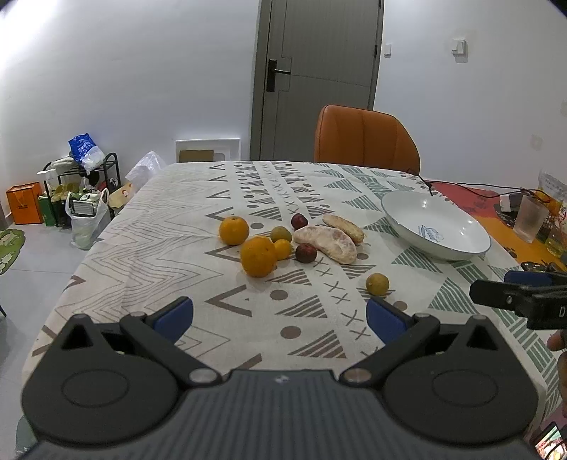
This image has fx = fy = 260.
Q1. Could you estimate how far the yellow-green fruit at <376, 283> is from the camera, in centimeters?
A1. 26.2 cm.

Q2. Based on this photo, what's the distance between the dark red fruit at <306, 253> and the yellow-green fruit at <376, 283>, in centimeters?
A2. 9.1 cm.

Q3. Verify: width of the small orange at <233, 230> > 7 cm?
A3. No.

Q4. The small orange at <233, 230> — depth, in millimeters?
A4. 321 mm.

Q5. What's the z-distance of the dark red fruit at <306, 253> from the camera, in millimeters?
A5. 309 mm.

